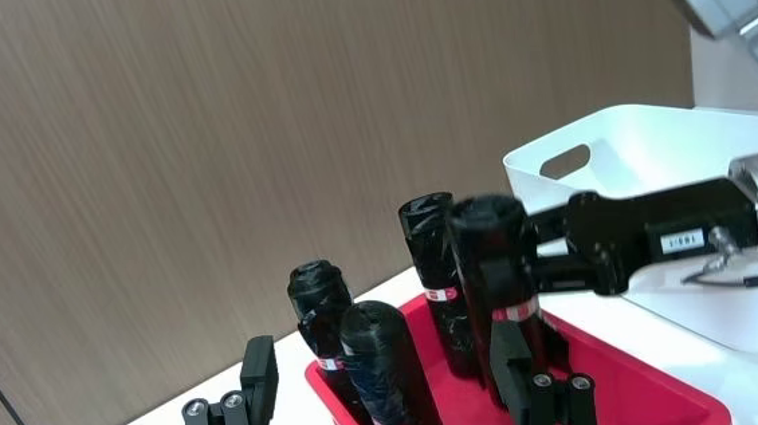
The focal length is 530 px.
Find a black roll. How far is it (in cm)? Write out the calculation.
Location: (381, 359)
Endpoints: (360, 393), (423, 371)
Span in pixels = sqrt((423 - 360)^2 + (393 - 371)^2) = 67 px
Actual span ≈ 4.0 cm
Depth = focal length * actual span / span in pixels = 530 * 4.0 / 67 = 31.6 cm
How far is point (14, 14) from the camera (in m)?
0.439
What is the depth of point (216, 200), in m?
0.544
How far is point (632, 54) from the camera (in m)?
0.773
